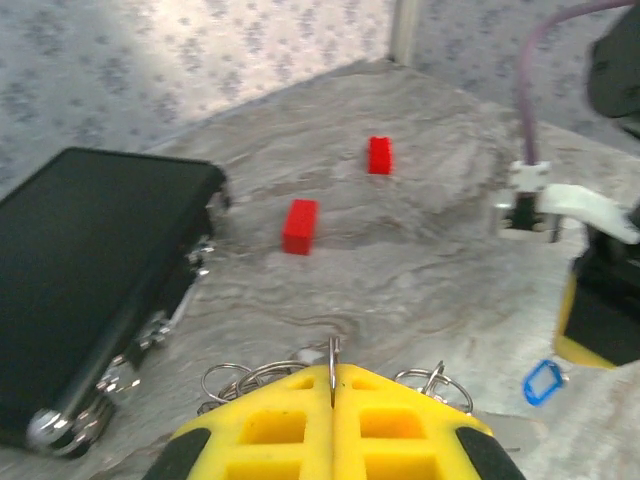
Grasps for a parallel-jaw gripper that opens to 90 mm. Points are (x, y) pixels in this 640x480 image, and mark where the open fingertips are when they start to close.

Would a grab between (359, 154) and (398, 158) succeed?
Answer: Yes

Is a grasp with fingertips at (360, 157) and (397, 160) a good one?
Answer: Yes

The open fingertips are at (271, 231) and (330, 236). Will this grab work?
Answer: Yes

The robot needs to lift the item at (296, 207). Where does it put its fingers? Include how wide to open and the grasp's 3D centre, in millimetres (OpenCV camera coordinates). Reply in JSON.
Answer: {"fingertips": [[279, 229], [323, 234]], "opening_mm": 51, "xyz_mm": [-26, -10, 447]}

